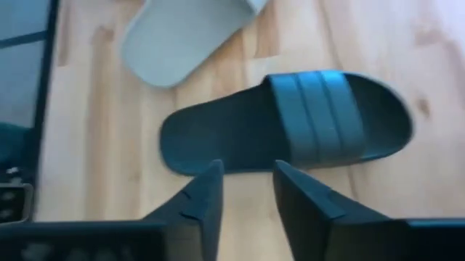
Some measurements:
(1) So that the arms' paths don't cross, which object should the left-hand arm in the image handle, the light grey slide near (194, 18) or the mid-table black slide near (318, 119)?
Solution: The light grey slide.
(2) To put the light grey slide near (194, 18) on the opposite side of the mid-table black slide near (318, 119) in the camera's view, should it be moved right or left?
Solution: Right.
